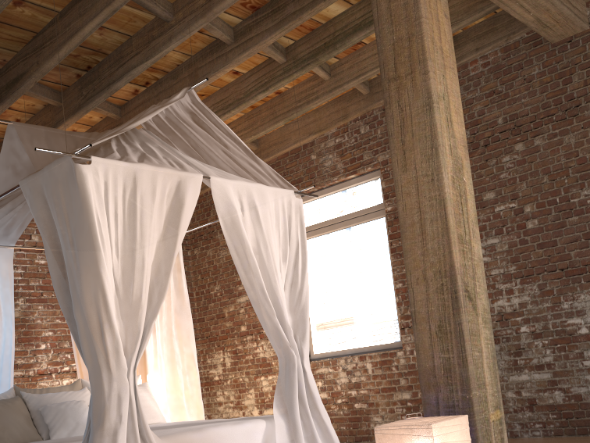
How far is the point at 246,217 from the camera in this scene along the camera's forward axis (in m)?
4.72

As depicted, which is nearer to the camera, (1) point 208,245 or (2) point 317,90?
(2) point 317,90

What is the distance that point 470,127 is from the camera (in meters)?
6.20

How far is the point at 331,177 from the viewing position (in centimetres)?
728

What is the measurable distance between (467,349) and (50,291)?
5389 millimetres

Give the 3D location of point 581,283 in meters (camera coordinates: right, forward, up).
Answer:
(2.28, 5.37, -0.48)

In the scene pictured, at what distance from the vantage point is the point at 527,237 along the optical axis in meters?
5.72

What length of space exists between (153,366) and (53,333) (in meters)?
1.51

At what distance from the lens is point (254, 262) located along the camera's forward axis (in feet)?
15.1

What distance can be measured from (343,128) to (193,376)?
296 centimetres

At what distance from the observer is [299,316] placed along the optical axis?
15.9 feet

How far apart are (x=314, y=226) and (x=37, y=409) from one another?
11.1ft

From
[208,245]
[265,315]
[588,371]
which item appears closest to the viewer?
[265,315]

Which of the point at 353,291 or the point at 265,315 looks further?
the point at 353,291

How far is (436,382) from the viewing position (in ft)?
10.5

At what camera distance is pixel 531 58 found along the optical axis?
5.87m

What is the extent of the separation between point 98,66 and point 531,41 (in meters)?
3.57

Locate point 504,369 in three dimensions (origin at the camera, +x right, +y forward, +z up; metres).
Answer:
(1.80, 5.73, -1.26)

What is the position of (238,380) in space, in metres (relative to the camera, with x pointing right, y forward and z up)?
(-0.67, 8.01, -1.87)

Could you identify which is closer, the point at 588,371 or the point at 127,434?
the point at 127,434

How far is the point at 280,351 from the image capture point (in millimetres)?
4754

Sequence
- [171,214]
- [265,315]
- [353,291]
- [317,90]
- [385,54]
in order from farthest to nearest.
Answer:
[353,291] > [317,90] > [265,315] > [171,214] > [385,54]

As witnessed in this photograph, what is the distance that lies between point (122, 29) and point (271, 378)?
3.98 m
